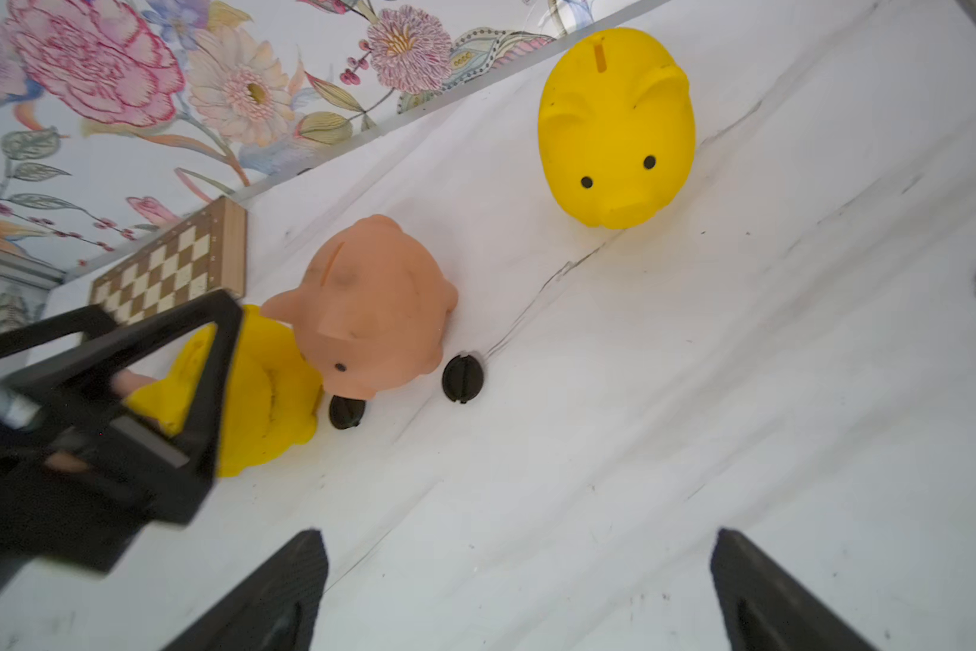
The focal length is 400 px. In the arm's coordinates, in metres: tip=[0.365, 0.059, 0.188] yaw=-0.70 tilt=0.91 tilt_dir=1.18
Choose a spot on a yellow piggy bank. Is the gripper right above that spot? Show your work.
Yellow piggy bank: pixel (618, 119)
Going straight down, the gripper lands at: (620, 525)
Gap right in the image ≈ 0.030 m
Gap up in the image ≈ 0.196 m
Image right, in the arm's axes = (cos(yaw), sin(yaw)) = (cos(-0.70), sin(-0.70)) = (0.765, -0.644)
Image up, in the arm's axes = (-sin(yaw), cos(yaw)) = (0.644, 0.765)
Move = gap right * image right + gap up * image up = 0.030 * (0.765, -0.644) + 0.196 * (0.644, 0.765) = (0.149, 0.131) m
Goal = tip + move = (0.365, 0.059) + (0.149, 0.131) = (0.514, 0.190) m
Length of the move = sqrt(0.149^2 + 0.131^2) = 0.198 m
Lined up (within 0.02 m)? 0.198 >= 0.02, so no
